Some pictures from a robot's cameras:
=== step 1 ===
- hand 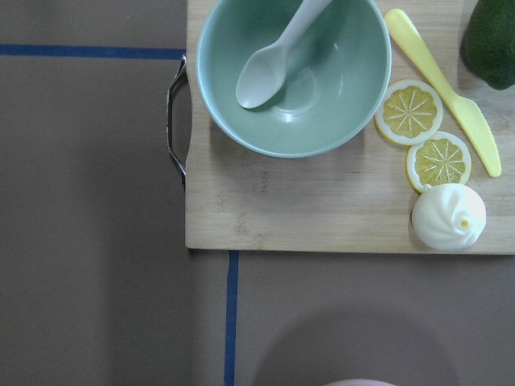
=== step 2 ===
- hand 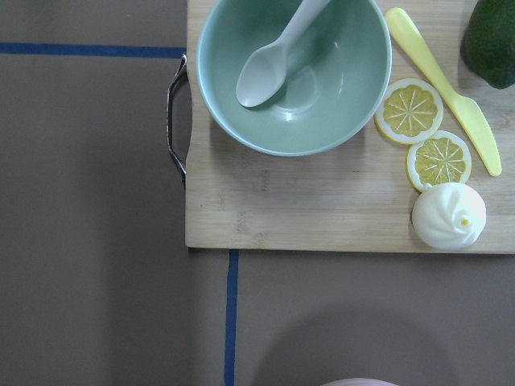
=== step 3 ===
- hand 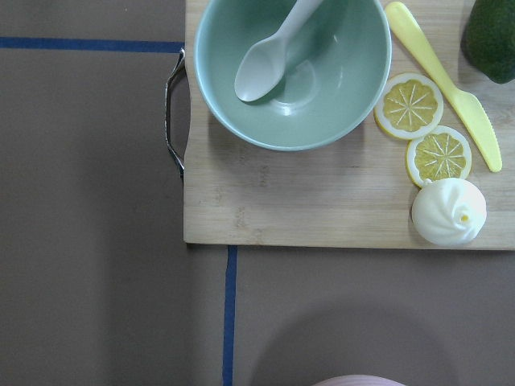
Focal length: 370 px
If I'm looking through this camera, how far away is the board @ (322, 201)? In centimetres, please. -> 33.6 cm
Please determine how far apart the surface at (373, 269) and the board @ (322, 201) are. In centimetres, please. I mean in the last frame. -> 8.1 cm
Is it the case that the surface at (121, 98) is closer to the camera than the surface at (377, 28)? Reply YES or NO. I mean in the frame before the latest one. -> NO
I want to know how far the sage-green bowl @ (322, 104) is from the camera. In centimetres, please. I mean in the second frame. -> 30.7 cm
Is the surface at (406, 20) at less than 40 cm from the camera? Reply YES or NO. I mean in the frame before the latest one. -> YES
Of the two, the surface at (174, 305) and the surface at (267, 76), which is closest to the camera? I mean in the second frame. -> the surface at (267, 76)
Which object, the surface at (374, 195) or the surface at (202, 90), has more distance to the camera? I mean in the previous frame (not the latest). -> the surface at (374, 195)
